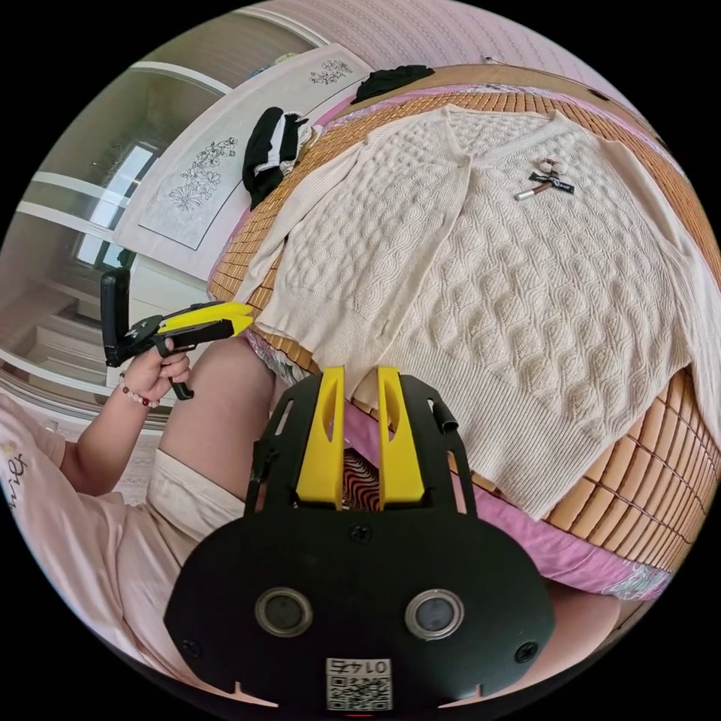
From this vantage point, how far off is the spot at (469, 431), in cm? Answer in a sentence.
Along the camera's viewing axis, the spot at (469, 431) is 14.9 cm out.
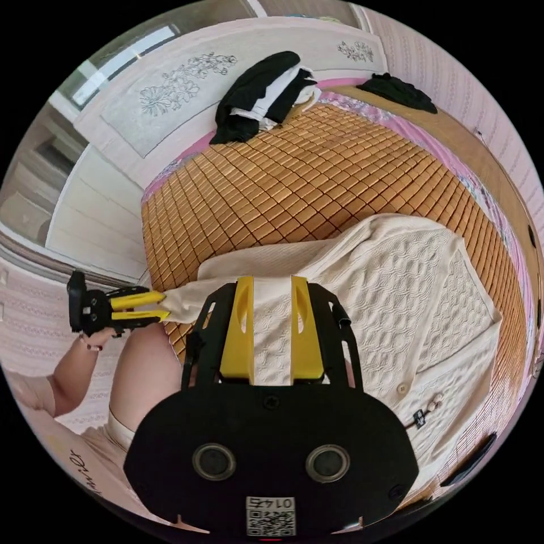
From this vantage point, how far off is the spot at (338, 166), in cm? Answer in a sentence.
Along the camera's viewing axis, the spot at (338, 166) is 31.1 cm out.
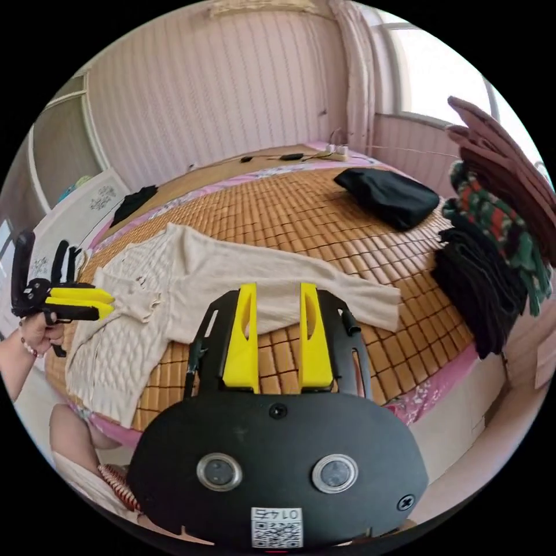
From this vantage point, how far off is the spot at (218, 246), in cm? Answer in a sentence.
Along the camera's viewing axis, the spot at (218, 246) is 40.2 cm out.
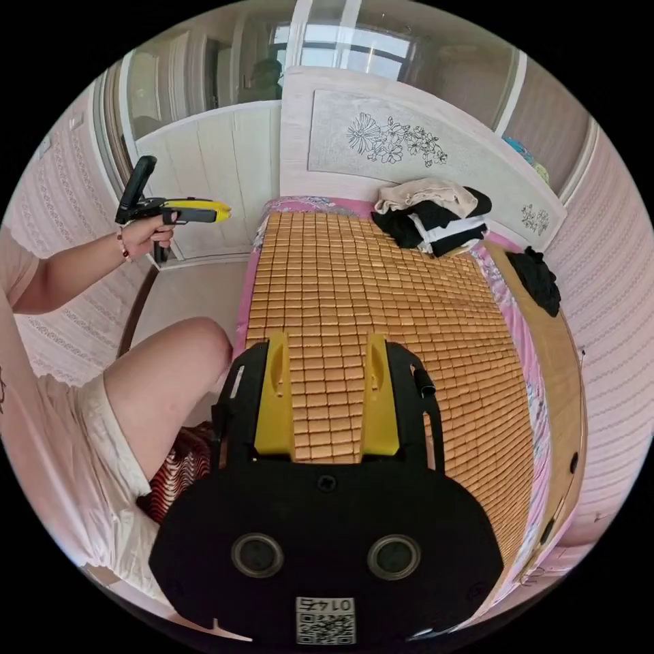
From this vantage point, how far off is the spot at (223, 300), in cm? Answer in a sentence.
Along the camera's viewing axis, the spot at (223, 300) is 113.8 cm out.
